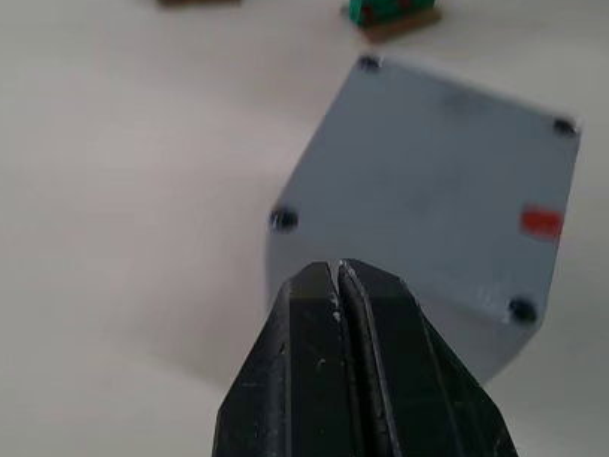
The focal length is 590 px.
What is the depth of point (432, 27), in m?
0.280
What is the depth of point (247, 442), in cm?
6.1
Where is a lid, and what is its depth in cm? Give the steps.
Position in the image: (442, 168)
Opposite edges: (293, 171), (555, 258)
Apparent span = √((555 - 293)² + (258 - 171)²) = 276 px
Physical span ≈ 7.0 cm
Depth = focal length × physical span / apparent span = 590 × 7.0 / 276 = 15.0 cm
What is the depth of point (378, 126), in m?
0.162
